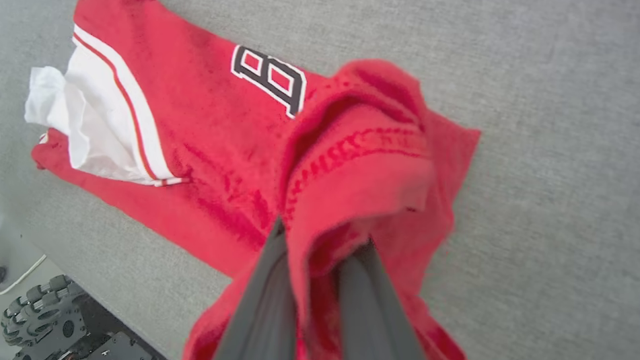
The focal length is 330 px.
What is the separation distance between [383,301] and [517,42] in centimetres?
17.4

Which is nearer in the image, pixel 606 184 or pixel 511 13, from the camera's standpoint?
pixel 606 184

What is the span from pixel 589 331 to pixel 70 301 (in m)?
0.624

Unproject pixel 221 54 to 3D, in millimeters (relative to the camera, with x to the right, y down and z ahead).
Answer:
(-68, -87, 219)

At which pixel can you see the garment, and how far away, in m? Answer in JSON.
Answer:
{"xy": [209, 130], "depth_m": 0.205}

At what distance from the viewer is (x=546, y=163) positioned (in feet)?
0.519

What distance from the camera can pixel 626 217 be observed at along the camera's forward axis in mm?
146

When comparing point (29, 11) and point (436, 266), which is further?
point (29, 11)

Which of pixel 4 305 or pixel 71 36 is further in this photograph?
pixel 4 305

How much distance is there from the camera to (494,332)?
15.6 centimetres

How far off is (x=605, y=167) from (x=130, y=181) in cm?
27.7

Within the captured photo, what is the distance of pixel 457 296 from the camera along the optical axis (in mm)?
162

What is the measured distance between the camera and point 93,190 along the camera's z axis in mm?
245

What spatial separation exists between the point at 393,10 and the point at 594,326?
193mm

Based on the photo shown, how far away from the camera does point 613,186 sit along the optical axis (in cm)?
14.9

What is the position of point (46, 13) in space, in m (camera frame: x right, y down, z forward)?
(-0.284, -0.173, 0.317)

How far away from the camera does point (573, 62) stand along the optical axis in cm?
16.3

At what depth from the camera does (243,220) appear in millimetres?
201
